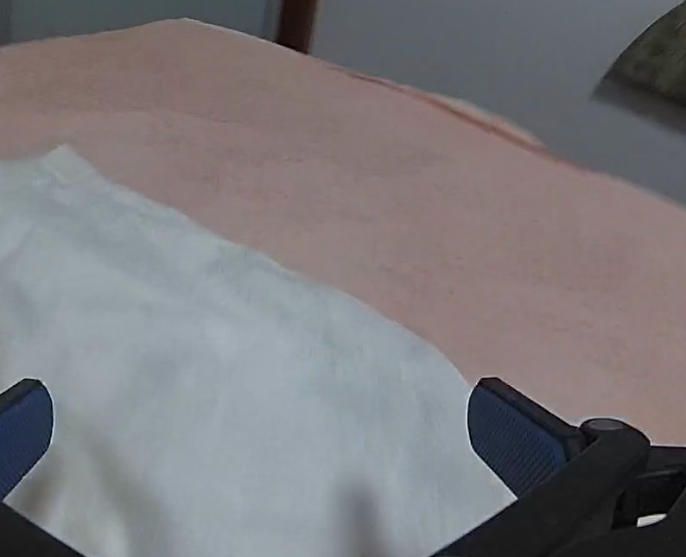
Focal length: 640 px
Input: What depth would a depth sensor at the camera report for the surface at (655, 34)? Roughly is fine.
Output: 42 inches
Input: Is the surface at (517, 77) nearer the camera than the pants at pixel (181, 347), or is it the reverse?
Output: The pants at pixel (181, 347)
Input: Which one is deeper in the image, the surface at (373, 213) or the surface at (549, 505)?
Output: The surface at (373, 213)
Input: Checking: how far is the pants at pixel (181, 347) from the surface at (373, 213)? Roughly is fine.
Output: 8 inches
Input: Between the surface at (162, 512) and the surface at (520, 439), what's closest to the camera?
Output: The surface at (520, 439)
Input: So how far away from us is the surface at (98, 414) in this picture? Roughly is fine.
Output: 7 inches
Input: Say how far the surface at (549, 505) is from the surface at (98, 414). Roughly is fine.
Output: 6 inches
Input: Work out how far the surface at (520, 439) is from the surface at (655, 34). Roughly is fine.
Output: 47 inches
